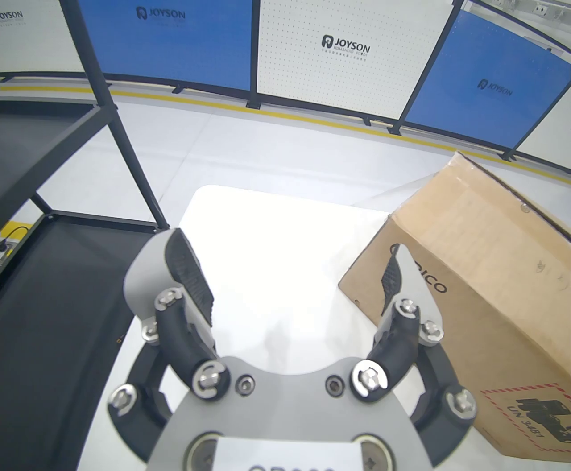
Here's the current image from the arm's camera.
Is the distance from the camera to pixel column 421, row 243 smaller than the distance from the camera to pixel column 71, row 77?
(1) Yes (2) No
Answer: (1)
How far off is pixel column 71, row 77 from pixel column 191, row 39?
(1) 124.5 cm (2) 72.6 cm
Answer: (1)
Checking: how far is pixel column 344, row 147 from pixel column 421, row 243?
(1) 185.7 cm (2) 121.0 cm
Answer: (1)
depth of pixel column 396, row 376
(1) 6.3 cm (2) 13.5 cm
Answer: (1)
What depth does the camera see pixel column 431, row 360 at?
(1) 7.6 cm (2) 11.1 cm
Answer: (1)
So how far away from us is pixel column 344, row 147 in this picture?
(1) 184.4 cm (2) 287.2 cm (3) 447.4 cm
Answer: (1)
